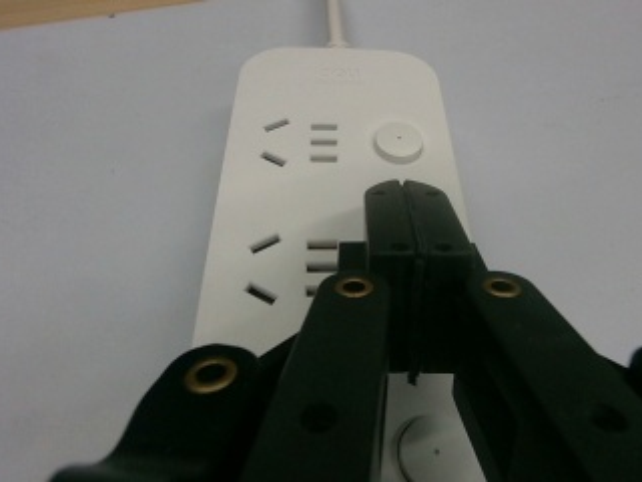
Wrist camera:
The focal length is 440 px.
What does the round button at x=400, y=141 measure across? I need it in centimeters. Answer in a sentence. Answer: The round button at x=400, y=141 measures 1.4 cm across.
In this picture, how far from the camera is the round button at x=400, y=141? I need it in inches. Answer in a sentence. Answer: The range from the camera to the round button at x=400, y=141 is 5.0 in.
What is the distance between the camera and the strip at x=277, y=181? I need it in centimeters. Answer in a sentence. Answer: In camera coordinates, the strip at x=277, y=181 has a depth of 12.0 cm.
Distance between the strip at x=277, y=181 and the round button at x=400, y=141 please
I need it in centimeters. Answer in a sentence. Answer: The segment joining the strip at x=277, y=181 and the round button at x=400, y=141 has a length of 3.7 cm.
